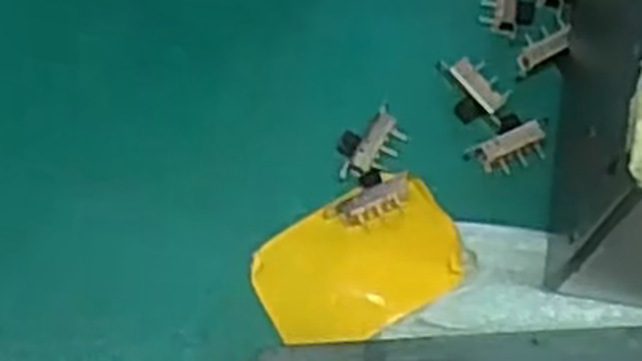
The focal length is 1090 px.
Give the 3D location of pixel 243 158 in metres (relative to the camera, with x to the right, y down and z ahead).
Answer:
(-0.019, -0.005, 0.273)

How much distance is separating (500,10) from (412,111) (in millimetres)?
36

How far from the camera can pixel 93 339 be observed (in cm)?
26.0

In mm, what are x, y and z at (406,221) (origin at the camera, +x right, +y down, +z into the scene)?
(21, 10, 267)

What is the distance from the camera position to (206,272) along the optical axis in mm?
263

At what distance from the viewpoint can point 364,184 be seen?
0.270 meters

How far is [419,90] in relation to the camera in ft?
0.913

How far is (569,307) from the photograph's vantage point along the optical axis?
0.850 ft

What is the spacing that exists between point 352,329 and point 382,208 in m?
0.031

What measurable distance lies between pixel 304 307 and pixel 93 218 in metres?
0.058

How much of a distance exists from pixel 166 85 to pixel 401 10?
64 millimetres

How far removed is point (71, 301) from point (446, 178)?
0.319 ft

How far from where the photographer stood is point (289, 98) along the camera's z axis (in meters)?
0.278

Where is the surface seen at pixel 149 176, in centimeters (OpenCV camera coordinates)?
(-4.3, -0.1, 27.3)

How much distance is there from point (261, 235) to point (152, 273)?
2.8cm

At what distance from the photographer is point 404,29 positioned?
0.285m

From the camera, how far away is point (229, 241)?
266 mm

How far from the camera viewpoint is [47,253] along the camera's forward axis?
10.61 inches

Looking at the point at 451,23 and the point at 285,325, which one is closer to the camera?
the point at 285,325
